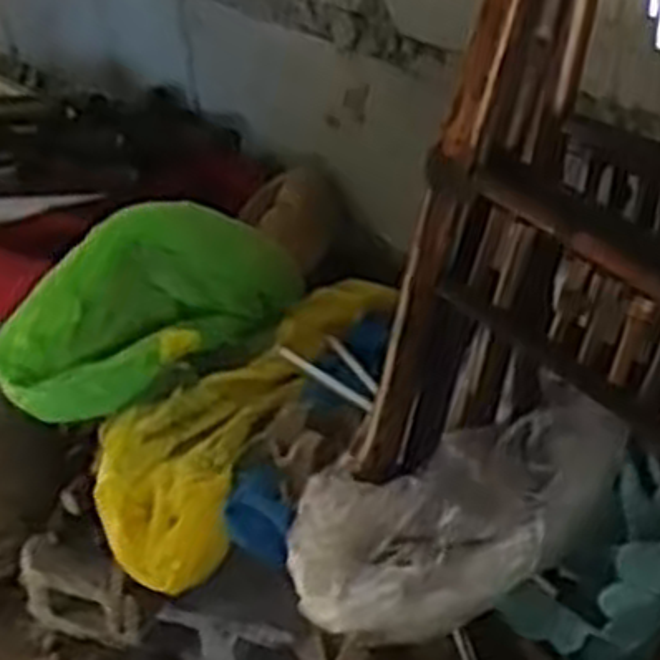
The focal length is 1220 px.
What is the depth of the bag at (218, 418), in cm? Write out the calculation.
Edge pixels: (356, 279), (147, 588)
True size ~ 31.5 cm
Size in pixels = sqrt((356 - 147)**2 + (588 - 279)**2) = 373 px
Depth = focal length * true size / size in pixels = 1220 * 31.5 / 373 = 103.0 cm
